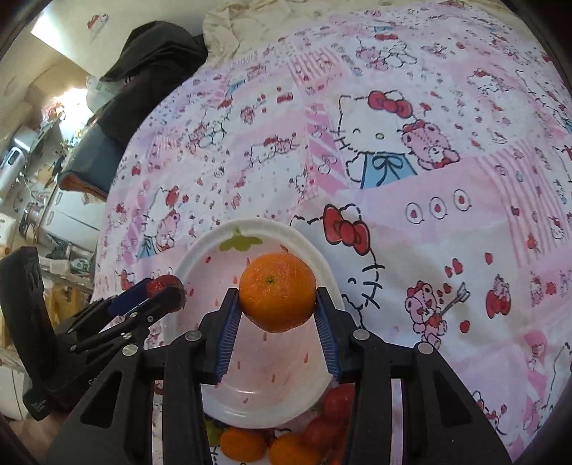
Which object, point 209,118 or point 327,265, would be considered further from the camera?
point 209,118

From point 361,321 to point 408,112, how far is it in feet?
0.673

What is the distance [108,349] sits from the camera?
95mm

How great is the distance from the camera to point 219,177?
0.277 meters

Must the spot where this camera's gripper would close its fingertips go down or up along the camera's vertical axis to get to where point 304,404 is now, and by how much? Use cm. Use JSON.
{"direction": "down", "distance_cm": 8.5}

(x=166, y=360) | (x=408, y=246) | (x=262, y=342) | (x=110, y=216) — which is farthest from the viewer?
(x=110, y=216)

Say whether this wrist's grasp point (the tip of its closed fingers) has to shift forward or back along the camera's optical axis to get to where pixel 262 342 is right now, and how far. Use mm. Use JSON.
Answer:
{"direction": "forward", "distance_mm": 59}

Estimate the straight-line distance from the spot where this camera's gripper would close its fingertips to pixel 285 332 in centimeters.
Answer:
7.0

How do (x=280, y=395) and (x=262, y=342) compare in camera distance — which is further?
(x=262, y=342)

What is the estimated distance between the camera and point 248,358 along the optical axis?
0.616 feet

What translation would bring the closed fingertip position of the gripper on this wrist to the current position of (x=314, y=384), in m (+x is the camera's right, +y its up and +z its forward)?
(0.026, -0.071, 0.005)

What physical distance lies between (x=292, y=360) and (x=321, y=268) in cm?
8.4

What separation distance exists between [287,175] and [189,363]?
0.641ft

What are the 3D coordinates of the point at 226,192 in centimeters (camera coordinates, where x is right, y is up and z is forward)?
(-6.1, 5.5, 25.8)

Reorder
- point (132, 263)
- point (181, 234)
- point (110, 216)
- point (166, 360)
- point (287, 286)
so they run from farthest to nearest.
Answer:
point (110, 216) > point (132, 263) > point (181, 234) > point (287, 286) > point (166, 360)

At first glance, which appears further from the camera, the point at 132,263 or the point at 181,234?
the point at 132,263

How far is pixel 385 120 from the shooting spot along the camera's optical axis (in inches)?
7.12

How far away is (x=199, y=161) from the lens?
0.317m

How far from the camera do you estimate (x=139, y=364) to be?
0.188 feet

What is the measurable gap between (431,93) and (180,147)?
0.406 meters

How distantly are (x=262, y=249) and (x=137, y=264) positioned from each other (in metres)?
0.214

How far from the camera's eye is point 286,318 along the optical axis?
0.103m

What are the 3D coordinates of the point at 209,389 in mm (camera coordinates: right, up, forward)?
(-69, -154, 178)

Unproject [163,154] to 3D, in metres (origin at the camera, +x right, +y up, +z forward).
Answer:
(-0.226, 0.166, 0.374)

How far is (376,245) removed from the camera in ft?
0.498

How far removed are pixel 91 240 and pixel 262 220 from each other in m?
2.625

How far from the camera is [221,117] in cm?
34.3
